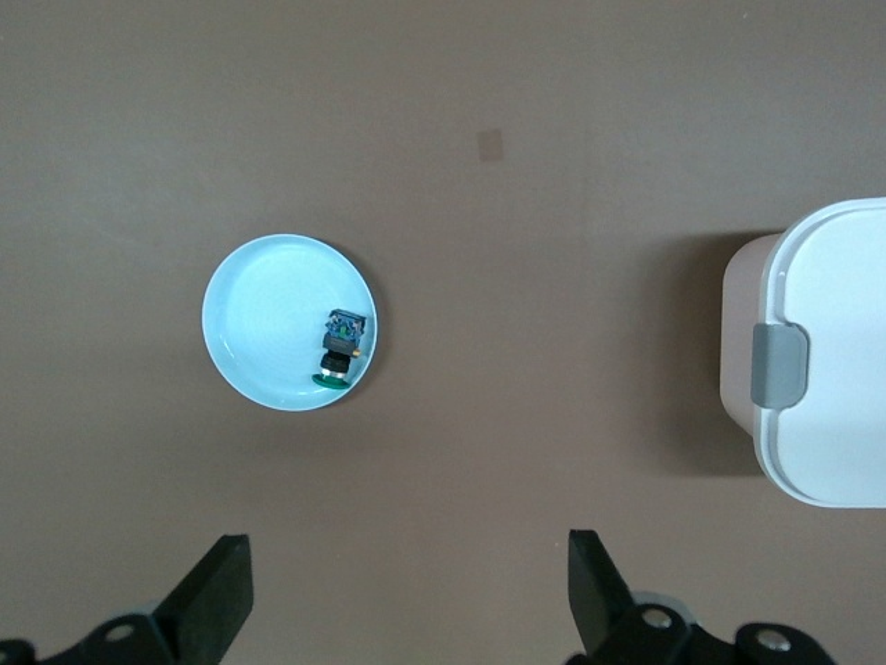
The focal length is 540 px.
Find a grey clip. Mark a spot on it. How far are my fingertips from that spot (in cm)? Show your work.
Where the fingertips would meet: pixel (413, 541), depth ≈ 16.4 cm
Grey clip: pixel (780, 367), depth ≈ 39.7 cm
Ahead = object depth - fingertip depth = 39.7 - 16.4 = 23.3 cm
Right of the fingertips ≈ 25.8 cm
Down from the fingertips ≈ -4.0 cm
Distance = √(ahead² + right² + down²) = √(23.3² + 25.8² + (-4.0)²) = 35.0 cm
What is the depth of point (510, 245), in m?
0.547
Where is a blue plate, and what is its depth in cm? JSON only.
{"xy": [256, 311], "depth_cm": 57.1}
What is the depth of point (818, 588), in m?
0.587
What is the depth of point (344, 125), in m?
0.537
